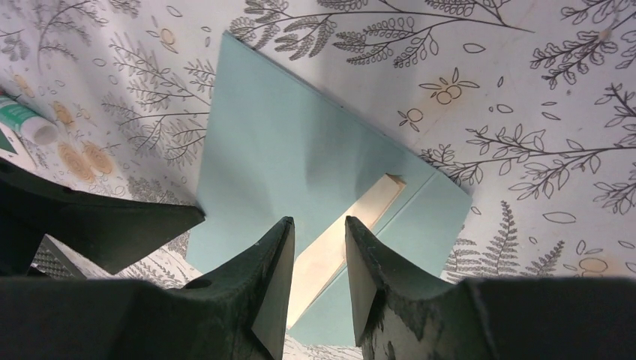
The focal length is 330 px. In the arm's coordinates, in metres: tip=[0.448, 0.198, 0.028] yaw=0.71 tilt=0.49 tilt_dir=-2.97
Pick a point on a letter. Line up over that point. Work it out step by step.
Letter: at (368, 204)
Where the gripper would land: (339, 194)
Gap right in the image ≈ 0.016 m
Gap up in the image ≈ -0.002 m
Image right, in the arm's axes = (cos(yaw), sin(yaw)) = (cos(0.71), sin(0.71)) = (0.758, 0.652)
Image up, in the arm's axes = (-sin(yaw), cos(yaw)) = (-0.652, 0.758)
Move = gap right * image right + gap up * image up = 0.016 * (0.758, 0.652) + (-0.002) * (-0.652, 0.758) = (0.013, 0.009) m
Target = tip + move = (0.448, 0.198) + (0.013, 0.009) = (0.461, 0.207) m
Distance to move = sqrt(0.013^2 + 0.009^2) = 0.016 m
Lined up to begin with (within 0.02 m)? 0.016 < 0.02, so yes
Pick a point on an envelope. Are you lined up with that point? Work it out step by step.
Envelope: at (278, 150)
Where the gripper would land: (339, 194)
Gap right in the image ≈ -0.034 m
Gap up in the image ≈ 0.019 m
Image right, in the arm's axes = (cos(yaw), sin(yaw)) = (cos(0.71), sin(0.71)) = (0.758, 0.652)
Image up, in the arm's axes = (-sin(yaw), cos(yaw)) = (-0.652, 0.758)
Move = gap right * image right + gap up * image up = -0.034 * (0.758, 0.652) + 0.019 * (-0.652, 0.758) = (-0.038, -0.008) m
Target = tip + move = (0.448, 0.198) + (-0.038, -0.008) = (0.410, 0.190) m
Distance to move = sqrt((-0.038)^2 + (-0.008)^2) = 0.039 m
Lined up (within 0.02 m)? 0.039 >= 0.02, so no
